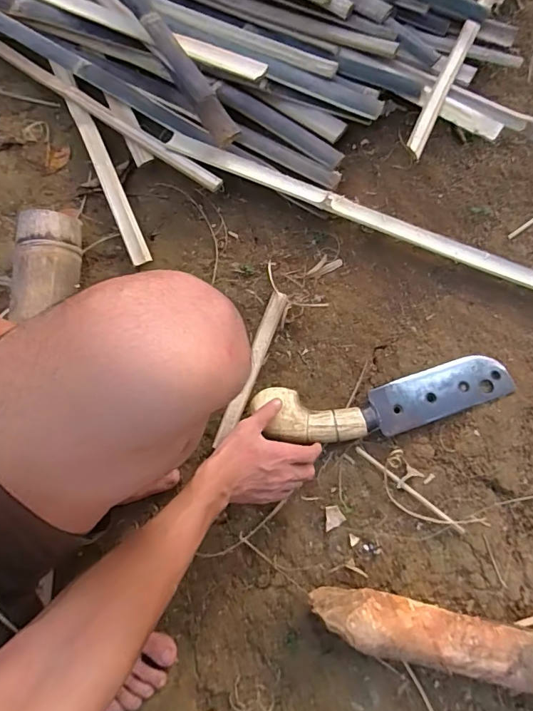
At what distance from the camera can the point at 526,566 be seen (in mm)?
613

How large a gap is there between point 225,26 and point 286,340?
1.776 feet

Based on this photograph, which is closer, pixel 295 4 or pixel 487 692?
pixel 487 692

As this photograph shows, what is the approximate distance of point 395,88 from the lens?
2.130 feet

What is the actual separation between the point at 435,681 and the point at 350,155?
2.534ft

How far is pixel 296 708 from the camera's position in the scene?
60.3 centimetres

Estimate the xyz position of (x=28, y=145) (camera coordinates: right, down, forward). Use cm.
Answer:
(-41.3, -36.8, 77.7)

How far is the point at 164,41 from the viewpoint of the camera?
2.145ft

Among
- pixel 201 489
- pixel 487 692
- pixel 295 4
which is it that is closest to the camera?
pixel 201 489

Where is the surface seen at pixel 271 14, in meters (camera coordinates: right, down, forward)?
(0.009, -0.564, 0.690)

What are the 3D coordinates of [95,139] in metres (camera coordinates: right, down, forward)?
(-0.288, -0.368, 0.746)

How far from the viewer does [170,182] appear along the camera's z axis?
0.730 meters

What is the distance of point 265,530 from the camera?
64.8cm

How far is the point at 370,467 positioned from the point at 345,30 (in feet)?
2.223

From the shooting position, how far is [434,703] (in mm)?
599

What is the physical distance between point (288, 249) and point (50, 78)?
51.6 cm

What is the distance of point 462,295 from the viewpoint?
0.668m

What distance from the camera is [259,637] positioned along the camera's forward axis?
0.626 meters

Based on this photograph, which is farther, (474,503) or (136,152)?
(136,152)

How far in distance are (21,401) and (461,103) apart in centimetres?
71.4

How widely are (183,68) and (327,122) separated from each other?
234mm

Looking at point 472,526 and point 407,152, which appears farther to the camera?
point 407,152

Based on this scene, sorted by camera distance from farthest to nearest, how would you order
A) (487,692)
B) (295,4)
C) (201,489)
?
1. (295,4)
2. (487,692)
3. (201,489)
